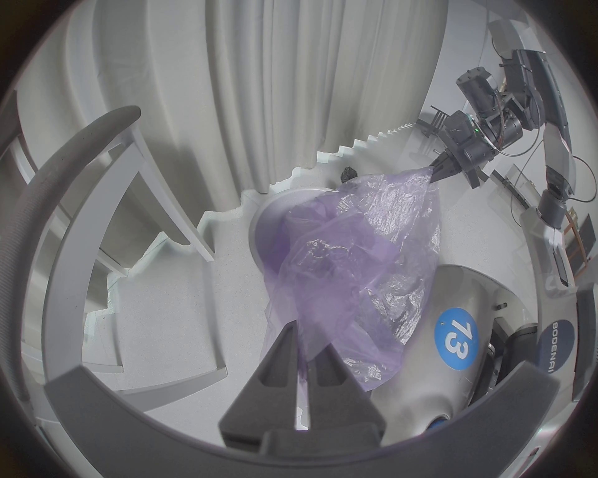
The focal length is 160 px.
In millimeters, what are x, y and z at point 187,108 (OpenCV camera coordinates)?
(-268, -318, 273)

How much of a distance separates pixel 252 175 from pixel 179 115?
0.33 meters

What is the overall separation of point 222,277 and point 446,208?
1.16 meters

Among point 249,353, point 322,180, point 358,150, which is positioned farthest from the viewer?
point 358,150

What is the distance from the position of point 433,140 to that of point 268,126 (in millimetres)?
2393

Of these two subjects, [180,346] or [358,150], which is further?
[358,150]

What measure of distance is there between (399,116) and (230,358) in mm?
2152

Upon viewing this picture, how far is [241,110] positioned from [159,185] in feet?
1.07

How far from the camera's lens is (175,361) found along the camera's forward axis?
0.31 meters

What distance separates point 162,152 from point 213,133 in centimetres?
14.1

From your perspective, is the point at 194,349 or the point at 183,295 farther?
the point at 183,295

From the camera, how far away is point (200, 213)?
1.716ft

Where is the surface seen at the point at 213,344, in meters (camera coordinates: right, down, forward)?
(-0.226, 0.275, 0.352)

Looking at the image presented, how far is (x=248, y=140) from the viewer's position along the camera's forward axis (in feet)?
1.50

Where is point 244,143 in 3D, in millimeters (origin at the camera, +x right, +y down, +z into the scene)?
(-180, -322, 476)

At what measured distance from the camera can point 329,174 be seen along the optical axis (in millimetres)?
781

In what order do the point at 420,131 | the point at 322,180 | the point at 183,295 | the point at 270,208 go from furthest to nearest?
the point at 420,131 > the point at 322,180 > the point at 183,295 > the point at 270,208

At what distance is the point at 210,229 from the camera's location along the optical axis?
55.7cm

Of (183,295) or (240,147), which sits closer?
(183,295)

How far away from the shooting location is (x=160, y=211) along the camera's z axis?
0.35 metres

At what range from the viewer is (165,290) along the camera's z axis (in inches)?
16.42

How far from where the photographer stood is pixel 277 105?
0.41 m

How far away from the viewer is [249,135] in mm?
439
